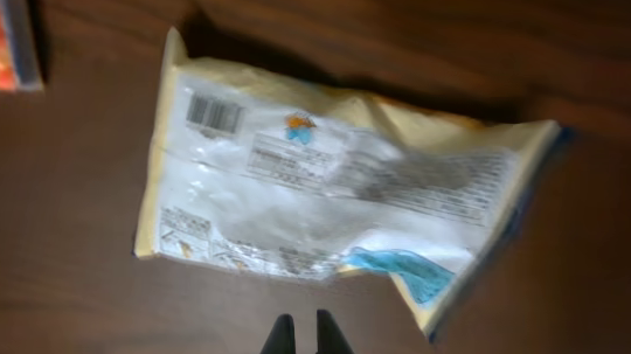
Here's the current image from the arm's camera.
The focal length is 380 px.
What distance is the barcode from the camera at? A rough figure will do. around 8 inches
